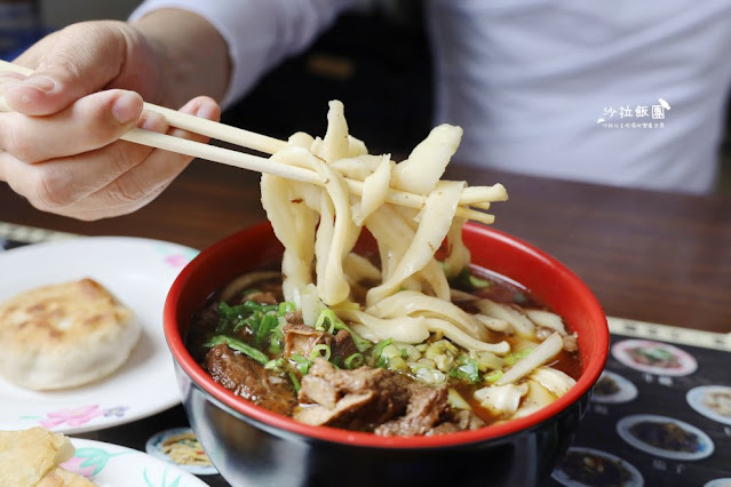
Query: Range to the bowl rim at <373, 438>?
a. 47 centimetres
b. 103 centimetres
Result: a
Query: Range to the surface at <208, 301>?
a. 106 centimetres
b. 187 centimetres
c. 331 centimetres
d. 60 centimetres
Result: d
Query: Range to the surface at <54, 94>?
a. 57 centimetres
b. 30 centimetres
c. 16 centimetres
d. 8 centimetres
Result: a
